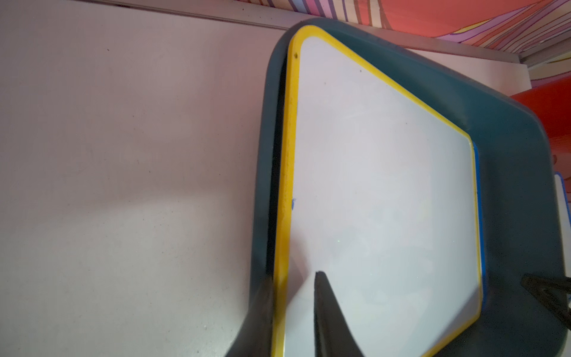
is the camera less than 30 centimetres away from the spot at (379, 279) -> yes
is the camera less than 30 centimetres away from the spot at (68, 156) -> yes
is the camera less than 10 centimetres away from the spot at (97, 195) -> no
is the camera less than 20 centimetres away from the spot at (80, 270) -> yes
